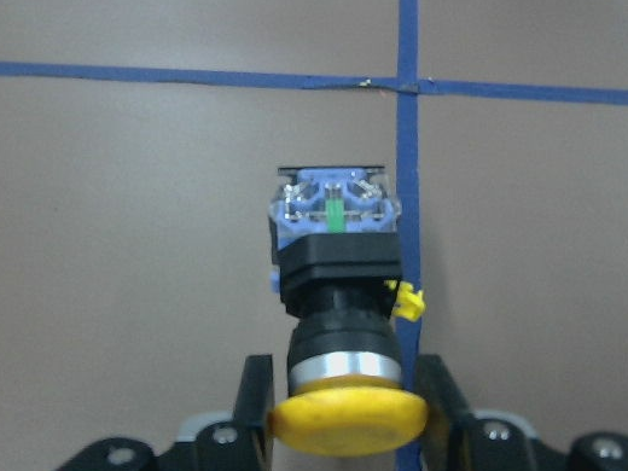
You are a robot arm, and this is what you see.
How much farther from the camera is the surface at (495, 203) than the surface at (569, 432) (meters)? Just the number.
0.049

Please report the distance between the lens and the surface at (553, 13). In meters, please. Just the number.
0.304

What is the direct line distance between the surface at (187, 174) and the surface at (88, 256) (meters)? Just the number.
0.055

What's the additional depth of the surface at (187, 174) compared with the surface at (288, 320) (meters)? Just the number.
0.035

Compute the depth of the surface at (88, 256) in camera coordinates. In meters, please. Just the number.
0.231

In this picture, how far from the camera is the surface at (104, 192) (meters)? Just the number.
0.247

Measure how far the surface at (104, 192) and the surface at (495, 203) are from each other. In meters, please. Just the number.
0.170

